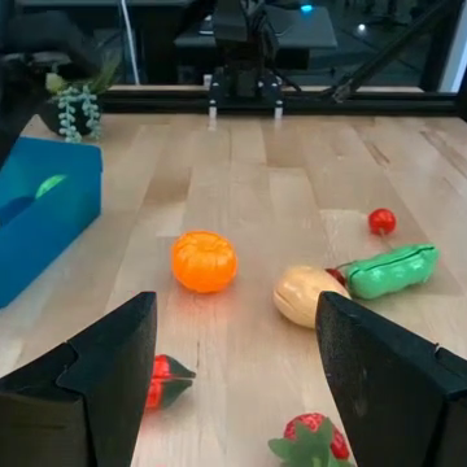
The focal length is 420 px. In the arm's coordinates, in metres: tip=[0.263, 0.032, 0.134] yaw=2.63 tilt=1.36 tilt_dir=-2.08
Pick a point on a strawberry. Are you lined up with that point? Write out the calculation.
Strawberry: pixel (310, 446)
Spot straight below the gripper: below the image
Offset right in the image ≈ 0.042 m
Offset up in the image ≈ 0.036 m
Image right, in the arm's axes = (cos(yaw), sin(yaw)) = (cos(2.63), sin(2.63)) = (-0.872, 0.490)
Image up, in the arm's axes = (-sin(yaw), cos(yaw)) = (-0.490, -0.872)
Move = offset right × image right + offset up × image up = 0.042 × (-0.872, 0.490) + 0.036 × (-0.490, -0.872) = (-0.054, -0.011) m
Target = tip + move = (0.263, 0.032) + (-0.054, -0.011) = (0.209, 0.021) m
Distance to move = √((-0.054)² + (-0.011)²) = 0.055 m
Lined up (within 0.02 m)? 0.055 ≥ 0.02, so no
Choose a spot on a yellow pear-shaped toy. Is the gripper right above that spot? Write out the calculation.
Yellow pear-shaped toy: pixel (305, 280)
Spot straight below the gripper: below the image
Offset right in the image ≈ 0.061 m
Offset up in the image ≈ 0.149 m
Image right, in the arm's axes = (cos(yaw), sin(yaw)) = (cos(2.63), sin(2.63)) = (-0.872, 0.490)
Image up, in the arm's axes = (-sin(yaw), cos(yaw)) = (-0.490, -0.872)
Move = offset right × image right + offset up × image up = 0.061 × (-0.872, 0.490) + 0.149 × (-0.490, -0.872) = (-0.126, -0.100) m
Target = tip + move = (0.263, 0.032) + (-0.126, -0.100) = (0.137, -0.068) m
Distance to move = √((-0.126)² + (-0.100)²) = 0.161 m
Lined up (within 0.02 m)? 0.161 ≥ 0.02, so no
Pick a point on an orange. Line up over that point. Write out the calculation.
Orange: pixel (204, 258)
Spot straight below the gripper: below the image
Offset right in the image ≈ -0.009 m
Offset up in the image ≈ 0.176 m
Image right, in the arm's axes = (cos(yaw), sin(yaw)) = (cos(2.63), sin(2.63)) = (-0.872, 0.490)
Image up, in the arm's axes = (-sin(yaw), cos(yaw)) = (-0.490, -0.872)
Move = offset right × image right + offset up × image up = -0.009 × (-0.872, 0.490) + 0.176 × (-0.490, -0.872) = (-0.078, -0.158) m
Target = tip + move = (0.263, 0.032) + (-0.078, -0.158) = (0.185, -0.126) m
Distance to move = √((-0.078)² + (-0.158)²) = 0.176 m
Already lined up (within 0.02 m)? 0.176 ≥ 0.02, so no
